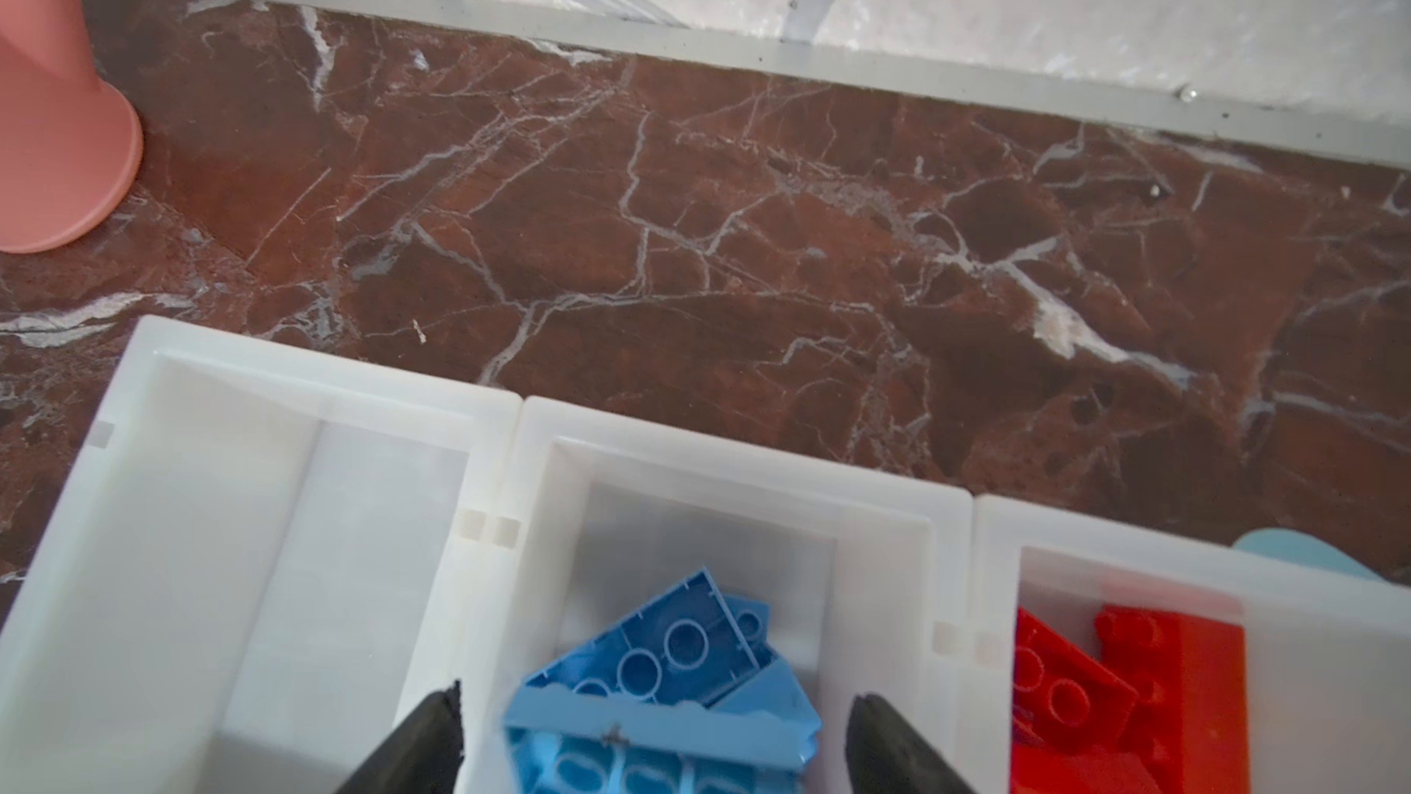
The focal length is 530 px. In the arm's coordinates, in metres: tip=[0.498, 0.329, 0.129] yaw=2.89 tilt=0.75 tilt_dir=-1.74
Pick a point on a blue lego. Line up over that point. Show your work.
Blue lego: pixel (673, 655)
Going straight down, the gripper lands at: (657, 663)
Error right in the image ≈ 0.005 m
Error up in the image ≈ 0.002 m
Image right, in the arm's axes = (cos(yaw), sin(yaw)) = (cos(2.89), sin(2.89)) = (-0.969, 0.249)
Image up, in the arm's axes = (-sin(yaw), cos(yaw)) = (-0.249, -0.969)
Move = error right * image right + error up * image up = 0.005 * (-0.969, 0.249) + 0.002 * (-0.249, -0.969) = (-0.005, -0.001) m
Goal = tip + move = (0.498, 0.329) + (-0.005, -0.001) = (0.493, 0.328) m
Distance to move = sqrt((-0.005)^2 + (-0.001)^2) = 0.005 m
Lined up before the move (within 0.02 m)? 0.005 < 0.02, so yes
